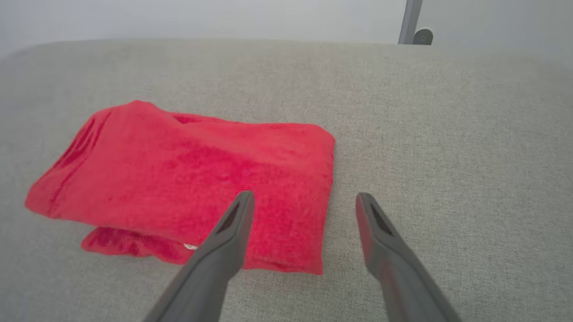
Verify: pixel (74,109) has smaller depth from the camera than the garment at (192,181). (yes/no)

No

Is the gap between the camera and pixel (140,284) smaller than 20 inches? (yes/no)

Yes

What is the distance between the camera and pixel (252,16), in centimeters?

62 centimeters

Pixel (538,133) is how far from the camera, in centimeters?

24 centimeters

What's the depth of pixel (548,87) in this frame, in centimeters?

29 centimeters

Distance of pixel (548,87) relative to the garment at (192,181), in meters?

0.42 meters

